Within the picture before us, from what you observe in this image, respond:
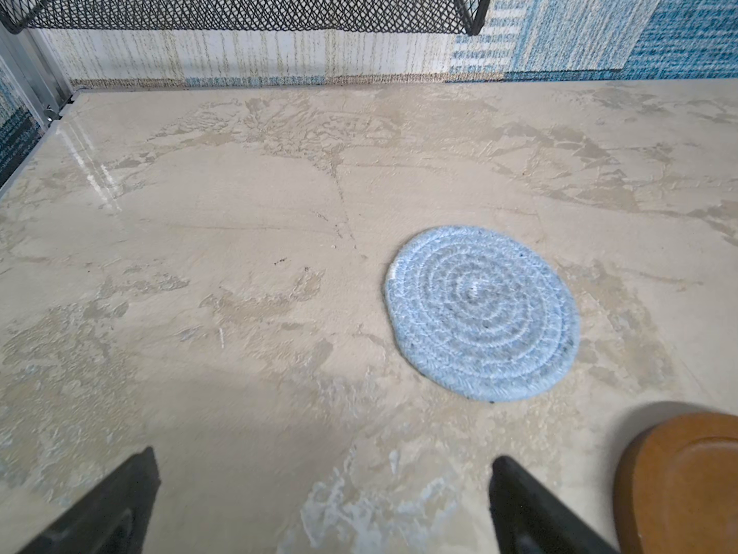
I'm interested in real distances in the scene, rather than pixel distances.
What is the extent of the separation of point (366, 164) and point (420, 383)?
0.558 feet

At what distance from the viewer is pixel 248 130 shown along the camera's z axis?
0.30 meters

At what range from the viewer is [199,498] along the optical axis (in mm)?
139

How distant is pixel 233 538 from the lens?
133mm

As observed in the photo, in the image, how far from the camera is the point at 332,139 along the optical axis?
29.9 centimetres

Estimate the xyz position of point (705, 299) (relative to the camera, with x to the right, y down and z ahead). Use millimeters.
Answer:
(192, 12, 230)

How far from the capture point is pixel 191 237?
8.70 inches

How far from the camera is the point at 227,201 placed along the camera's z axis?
0.797 ft

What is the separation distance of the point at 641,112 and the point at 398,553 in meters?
0.40

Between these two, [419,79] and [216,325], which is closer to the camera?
[216,325]

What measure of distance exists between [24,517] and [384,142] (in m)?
0.31

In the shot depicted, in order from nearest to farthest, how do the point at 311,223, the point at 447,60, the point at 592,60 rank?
the point at 311,223 < the point at 447,60 < the point at 592,60

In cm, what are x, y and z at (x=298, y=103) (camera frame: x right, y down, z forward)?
(-7.0, -15.7, 32.9)

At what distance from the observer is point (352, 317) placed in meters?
0.20

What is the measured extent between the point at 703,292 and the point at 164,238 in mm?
335

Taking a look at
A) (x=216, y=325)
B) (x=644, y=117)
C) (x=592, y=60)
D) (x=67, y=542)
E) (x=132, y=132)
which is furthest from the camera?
(x=592, y=60)

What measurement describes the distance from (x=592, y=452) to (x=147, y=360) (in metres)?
0.22

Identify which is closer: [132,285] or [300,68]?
[132,285]

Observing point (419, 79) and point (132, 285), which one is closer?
point (132, 285)

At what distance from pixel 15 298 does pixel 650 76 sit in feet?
2.08

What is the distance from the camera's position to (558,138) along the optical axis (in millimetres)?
321

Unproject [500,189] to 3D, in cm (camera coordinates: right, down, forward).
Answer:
(9.6, -6.2, 27.6)

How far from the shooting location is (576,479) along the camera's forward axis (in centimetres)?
16.4
